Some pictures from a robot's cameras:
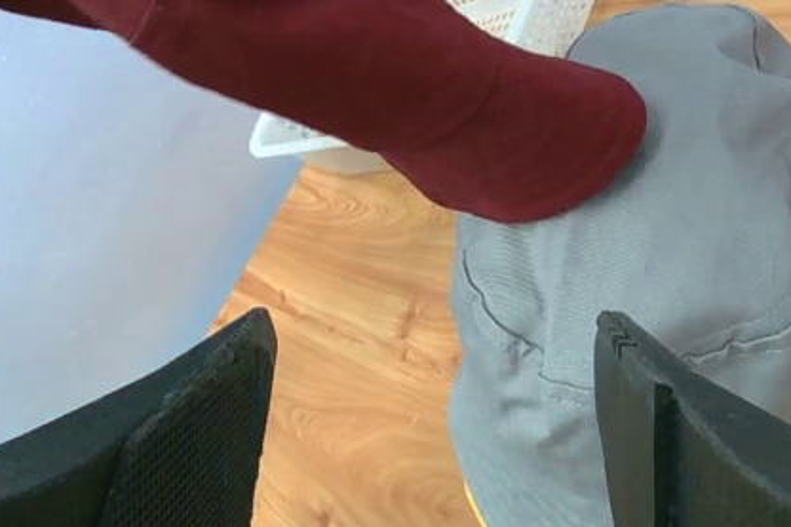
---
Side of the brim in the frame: right.
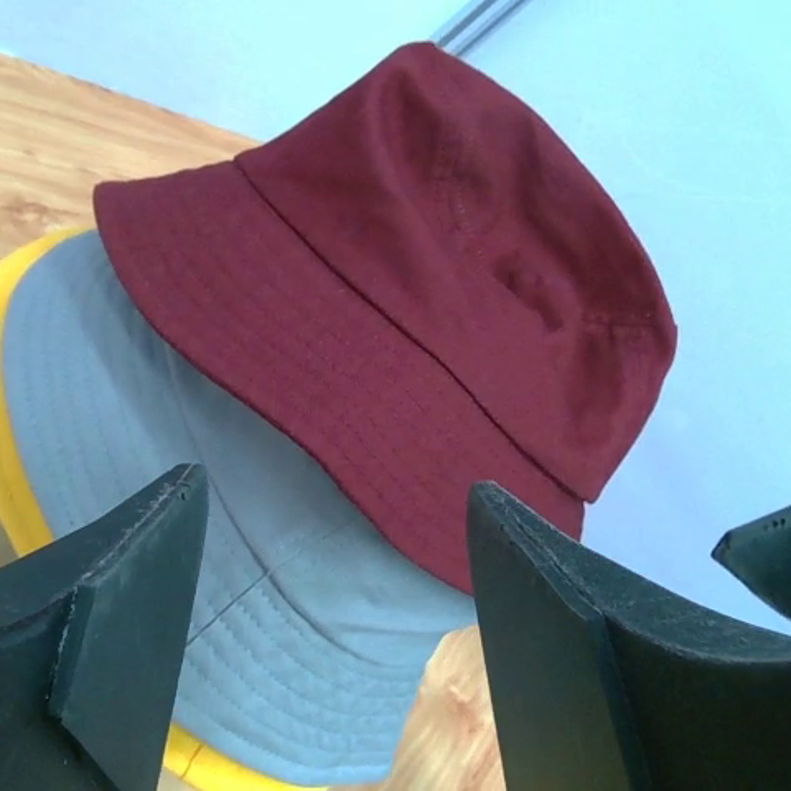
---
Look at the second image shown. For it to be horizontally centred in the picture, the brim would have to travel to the right.
